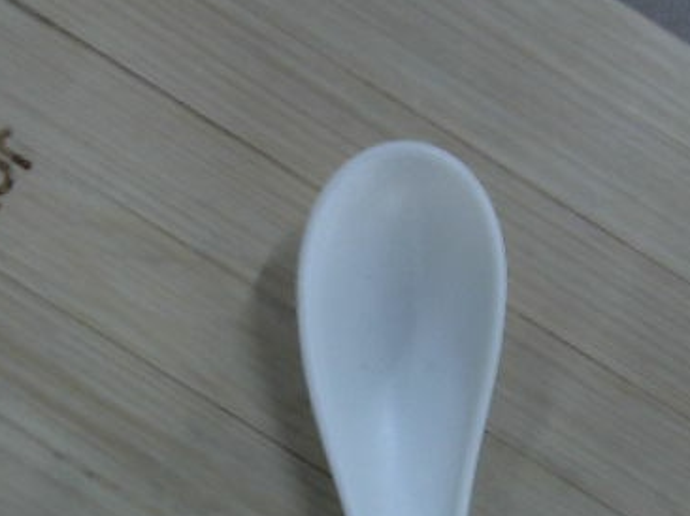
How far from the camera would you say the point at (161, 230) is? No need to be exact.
Approximately 16cm.
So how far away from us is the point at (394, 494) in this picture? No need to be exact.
Approximately 15cm.
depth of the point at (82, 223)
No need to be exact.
Approximately 16cm.
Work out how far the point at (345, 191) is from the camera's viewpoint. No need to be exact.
Approximately 15cm.
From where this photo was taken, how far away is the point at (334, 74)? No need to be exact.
Approximately 17cm.
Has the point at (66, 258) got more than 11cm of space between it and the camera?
Yes.
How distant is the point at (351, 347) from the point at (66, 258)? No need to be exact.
Approximately 6cm.
